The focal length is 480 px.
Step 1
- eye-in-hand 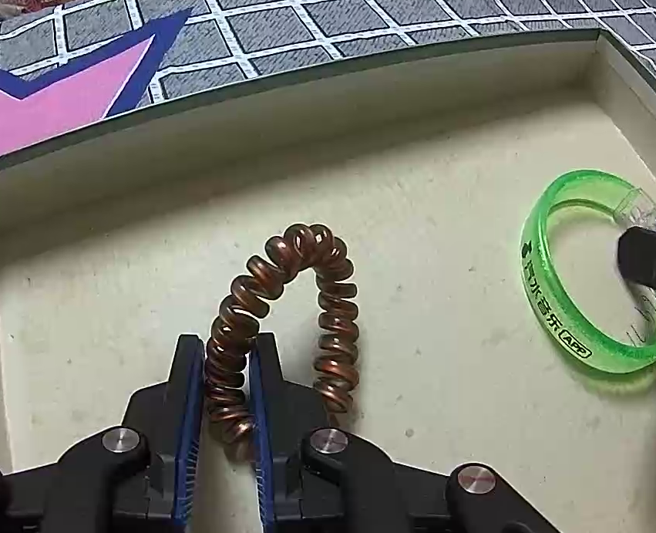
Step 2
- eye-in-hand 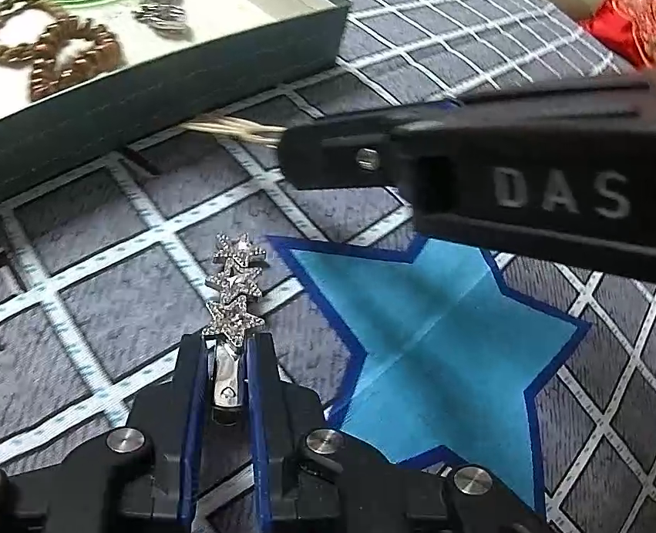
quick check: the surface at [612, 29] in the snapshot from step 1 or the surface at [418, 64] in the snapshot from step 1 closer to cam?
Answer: the surface at [418, 64] in the snapshot from step 1
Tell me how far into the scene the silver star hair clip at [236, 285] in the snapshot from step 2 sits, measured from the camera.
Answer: 146 millimeters
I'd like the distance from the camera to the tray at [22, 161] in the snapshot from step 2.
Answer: 129 millimeters
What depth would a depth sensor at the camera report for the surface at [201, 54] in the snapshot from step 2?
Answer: 154 millimeters
